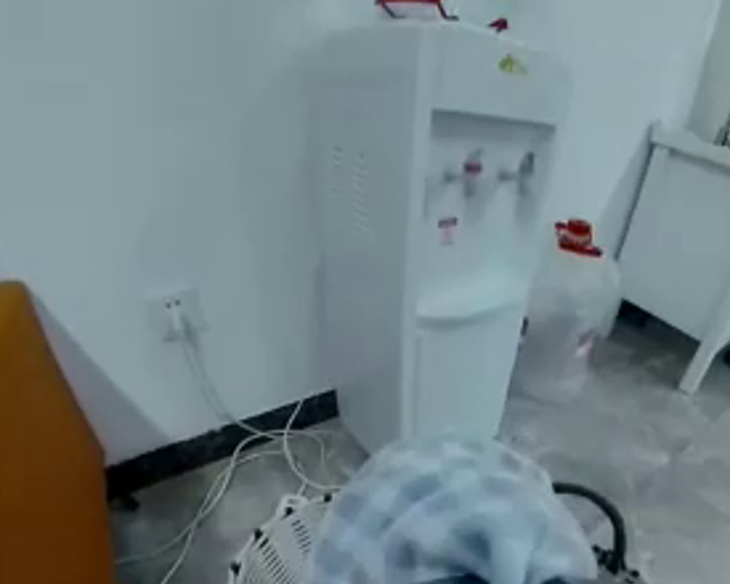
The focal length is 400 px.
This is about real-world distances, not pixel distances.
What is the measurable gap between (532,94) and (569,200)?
0.651 meters

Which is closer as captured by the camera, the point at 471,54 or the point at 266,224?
the point at 471,54

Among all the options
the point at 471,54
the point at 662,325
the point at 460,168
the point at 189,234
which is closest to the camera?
the point at 471,54

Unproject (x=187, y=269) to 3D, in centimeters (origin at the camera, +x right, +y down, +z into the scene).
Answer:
(-32.3, -4.7, 76.3)

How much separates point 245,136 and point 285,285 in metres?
0.292

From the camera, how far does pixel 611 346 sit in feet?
4.347

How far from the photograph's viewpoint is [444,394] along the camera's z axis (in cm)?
74.0

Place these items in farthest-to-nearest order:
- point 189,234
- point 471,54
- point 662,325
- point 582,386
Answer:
point 662,325 > point 582,386 > point 189,234 > point 471,54

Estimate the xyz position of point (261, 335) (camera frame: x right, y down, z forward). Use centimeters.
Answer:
(-21.9, 8.8, 88.1)

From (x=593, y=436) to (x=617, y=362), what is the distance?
44.9 centimetres

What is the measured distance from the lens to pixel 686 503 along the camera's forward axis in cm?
69.0

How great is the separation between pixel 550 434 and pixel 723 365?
1035 millimetres

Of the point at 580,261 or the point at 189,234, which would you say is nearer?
the point at 189,234

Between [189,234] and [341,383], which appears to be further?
[341,383]

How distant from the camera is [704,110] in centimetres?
116.1

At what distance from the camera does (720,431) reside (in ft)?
2.927

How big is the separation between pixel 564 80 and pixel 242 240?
1.994 ft

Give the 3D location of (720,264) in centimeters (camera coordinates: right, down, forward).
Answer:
(108.9, -14.8, 94.7)

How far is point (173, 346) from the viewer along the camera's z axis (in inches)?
31.82

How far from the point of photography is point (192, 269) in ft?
2.518

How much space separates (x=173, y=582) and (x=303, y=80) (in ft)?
3.097

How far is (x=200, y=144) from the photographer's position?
2.258ft

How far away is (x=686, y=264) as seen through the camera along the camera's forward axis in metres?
1.059
